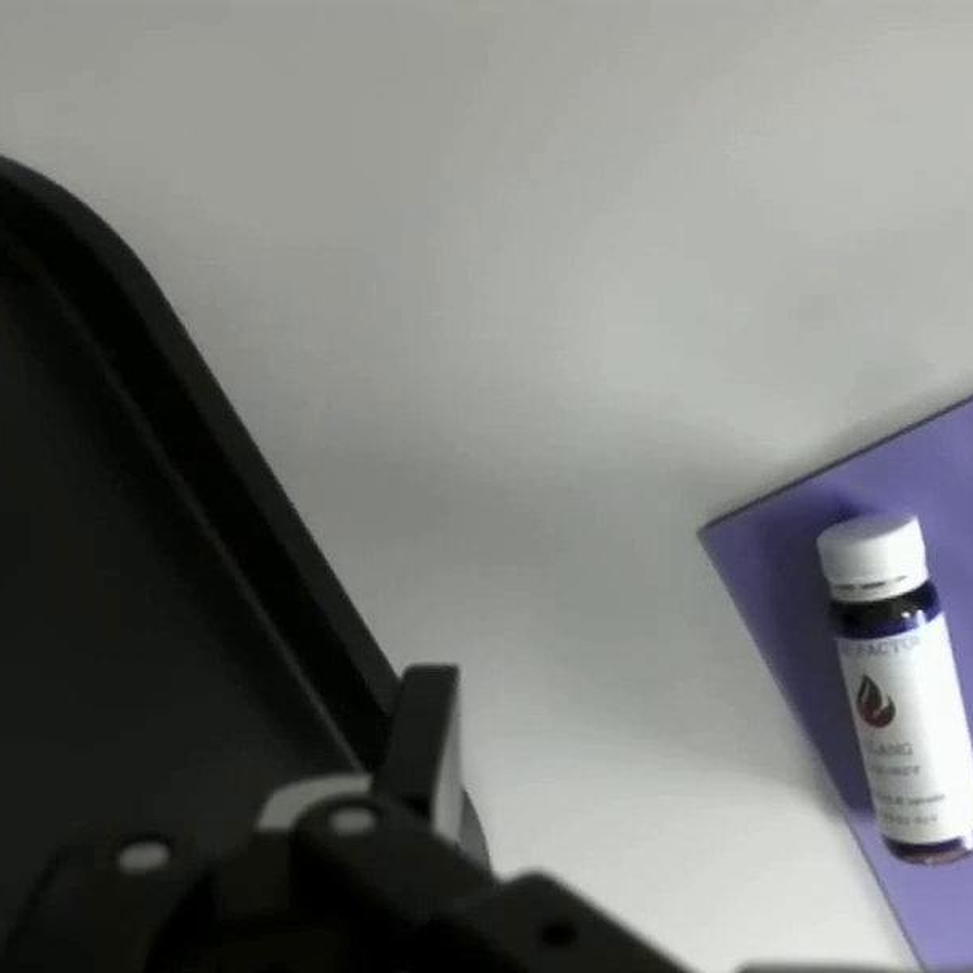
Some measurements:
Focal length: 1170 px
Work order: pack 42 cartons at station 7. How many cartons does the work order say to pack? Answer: 42 cartons
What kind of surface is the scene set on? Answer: The scene is set on a plain, smooth, whitish-grey surface.
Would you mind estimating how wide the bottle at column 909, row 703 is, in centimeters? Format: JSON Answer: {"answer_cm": 2.4}
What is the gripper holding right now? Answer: The gripper doesn't appear to be holding anything.
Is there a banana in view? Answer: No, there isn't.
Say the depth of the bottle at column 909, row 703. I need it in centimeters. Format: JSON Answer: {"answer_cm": 24.8}
